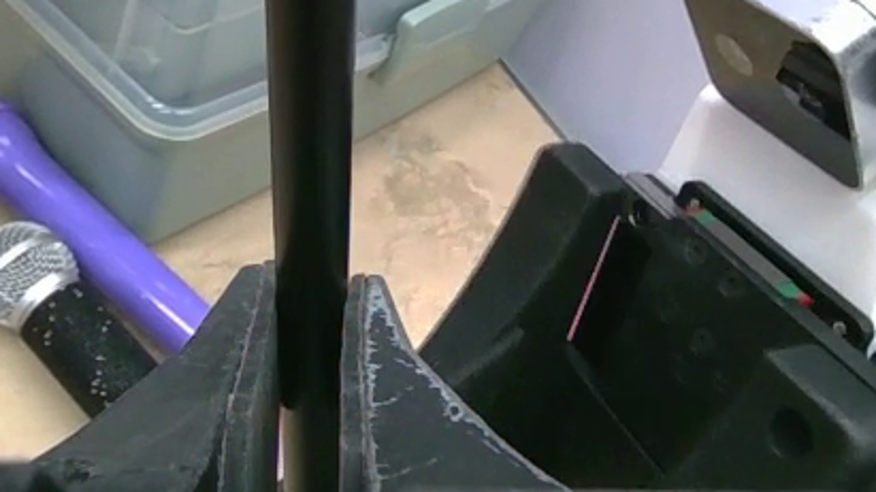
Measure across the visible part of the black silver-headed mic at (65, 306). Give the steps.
Physical size ~ 3.8 cm
Edges: (28, 344), (88, 284)
Size in the image = sqrt((88 - 28)**2 + (344 - 284)**2) = 85 px
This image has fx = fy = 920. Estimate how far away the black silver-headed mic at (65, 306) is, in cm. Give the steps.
Depth = focal length * physical size / size in the image = 920 * 3.8 / 85 = 41.1 cm
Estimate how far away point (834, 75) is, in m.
0.15
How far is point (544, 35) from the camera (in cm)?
80.9
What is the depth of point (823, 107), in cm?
15.8
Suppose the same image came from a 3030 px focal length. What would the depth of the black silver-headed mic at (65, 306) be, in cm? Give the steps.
Depth = focal length * physical size / size in the image = 3030 * 3.8 / 85 = 135.5 cm
